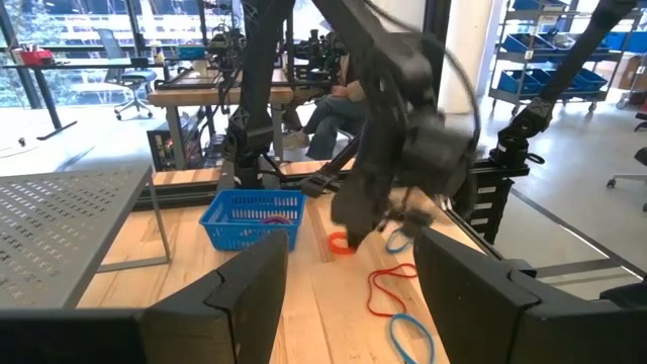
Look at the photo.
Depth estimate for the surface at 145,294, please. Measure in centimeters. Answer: 42.9 centimeters.
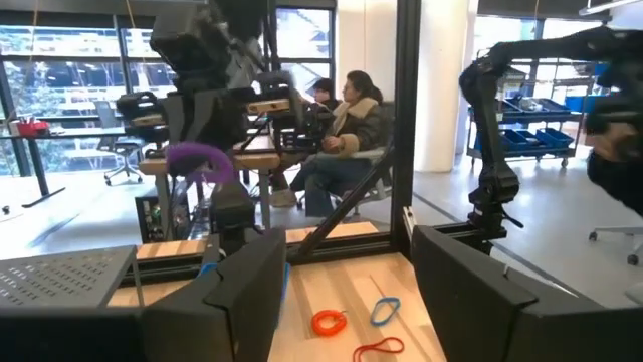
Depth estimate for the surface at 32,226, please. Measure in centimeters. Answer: 294.7 centimeters.
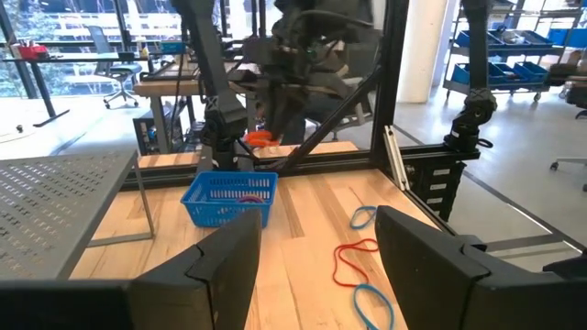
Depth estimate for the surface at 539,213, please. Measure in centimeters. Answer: 204.2 centimeters.
